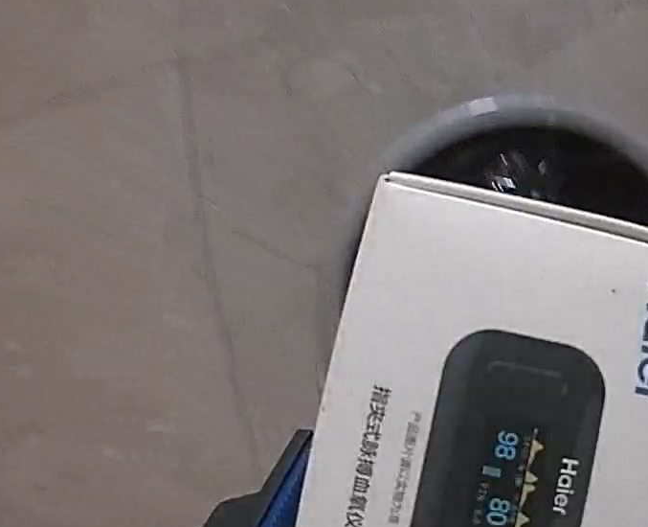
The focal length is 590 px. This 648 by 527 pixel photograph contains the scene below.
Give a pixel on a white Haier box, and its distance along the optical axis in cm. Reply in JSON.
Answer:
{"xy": [494, 461], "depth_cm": 8.0}

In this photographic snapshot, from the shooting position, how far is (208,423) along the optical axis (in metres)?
0.555

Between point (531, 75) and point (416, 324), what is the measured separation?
505 mm

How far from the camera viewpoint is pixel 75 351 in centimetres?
56.0

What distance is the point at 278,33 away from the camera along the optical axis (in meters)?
0.535

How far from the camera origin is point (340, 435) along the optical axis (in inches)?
3.39

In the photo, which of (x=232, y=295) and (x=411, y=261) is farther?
(x=232, y=295)

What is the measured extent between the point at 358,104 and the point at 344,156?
1.96 inches

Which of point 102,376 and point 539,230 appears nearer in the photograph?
point 539,230

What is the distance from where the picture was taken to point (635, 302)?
0.272ft

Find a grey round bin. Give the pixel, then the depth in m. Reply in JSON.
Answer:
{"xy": [409, 154], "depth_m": 0.305}

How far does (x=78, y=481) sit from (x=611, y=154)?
1.911 feet

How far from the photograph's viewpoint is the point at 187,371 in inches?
21.80

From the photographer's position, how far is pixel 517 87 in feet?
1.713

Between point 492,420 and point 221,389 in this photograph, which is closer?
point 492,420

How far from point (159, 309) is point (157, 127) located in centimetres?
17.0

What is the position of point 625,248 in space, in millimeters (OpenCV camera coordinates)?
(48, -3, 85)

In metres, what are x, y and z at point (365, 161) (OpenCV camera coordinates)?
(0.035, -0.093, 0.535)

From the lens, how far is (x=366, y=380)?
87 mm
